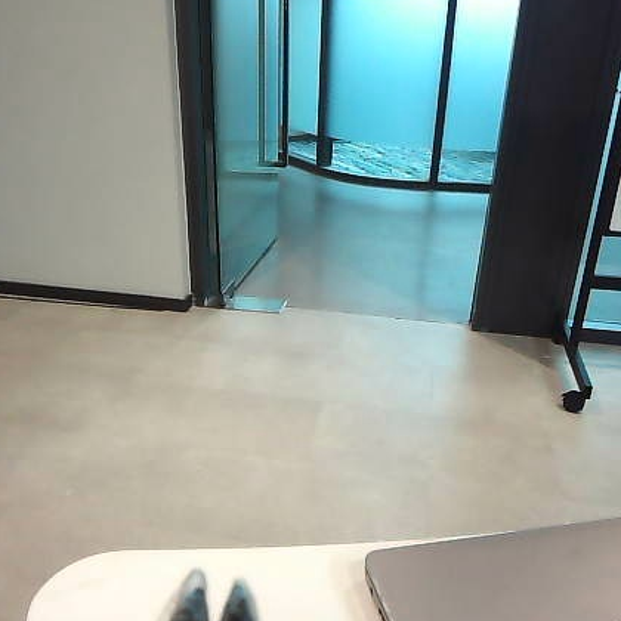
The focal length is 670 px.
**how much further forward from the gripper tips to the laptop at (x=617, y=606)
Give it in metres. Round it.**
0.20

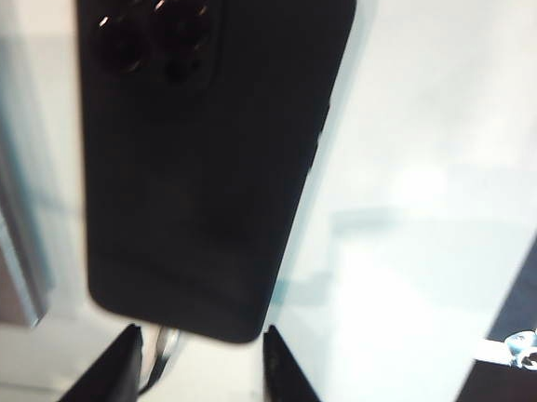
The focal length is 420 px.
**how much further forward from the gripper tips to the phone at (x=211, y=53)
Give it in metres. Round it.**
0.06

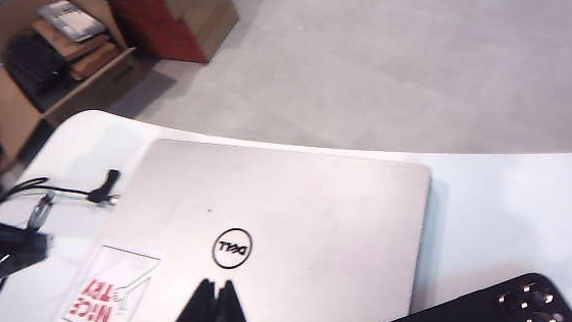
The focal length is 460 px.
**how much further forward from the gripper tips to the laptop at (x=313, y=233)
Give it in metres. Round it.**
0.24

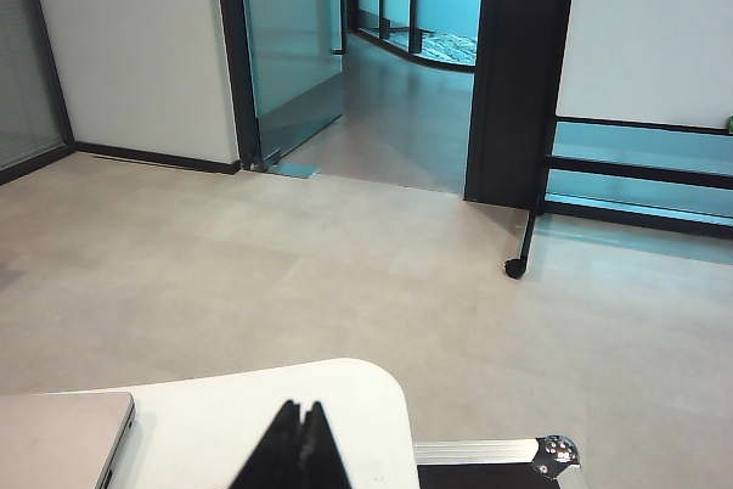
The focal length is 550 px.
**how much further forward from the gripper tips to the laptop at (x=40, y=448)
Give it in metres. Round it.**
0.16

